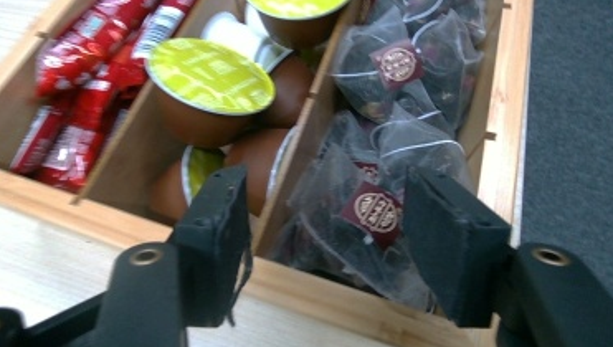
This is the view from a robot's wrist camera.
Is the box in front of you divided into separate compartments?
Yes, it is.
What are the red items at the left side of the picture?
They are small, shiny red packets.
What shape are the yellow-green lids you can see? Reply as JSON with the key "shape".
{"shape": "round"}
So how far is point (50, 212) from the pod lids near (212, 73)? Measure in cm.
8 cm.
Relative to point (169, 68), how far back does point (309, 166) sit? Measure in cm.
2 cm.
